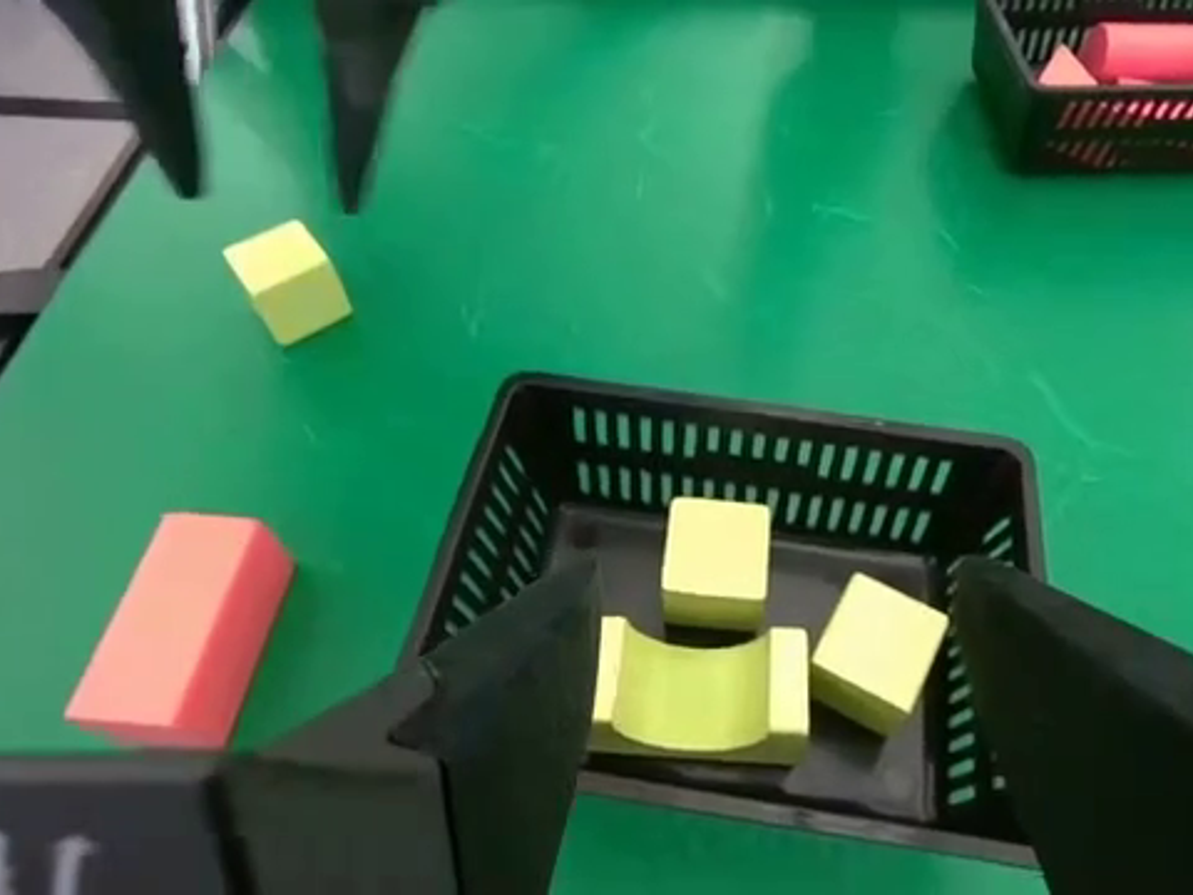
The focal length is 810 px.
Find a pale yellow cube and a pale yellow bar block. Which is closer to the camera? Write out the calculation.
Pale yellow cube: pixel (279, 259), depth: about 29.3 cm
Pale yellow bar block: pixel (692, 704), depth: about 21.9 cm
Depths: 21.9 < 29.3
Closer to the camera: pale yellow bar block
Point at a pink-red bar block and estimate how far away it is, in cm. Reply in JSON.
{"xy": [162, 684], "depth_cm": 20.5}
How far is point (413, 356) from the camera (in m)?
0.31
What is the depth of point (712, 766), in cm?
22.1
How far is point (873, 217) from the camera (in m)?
0.36
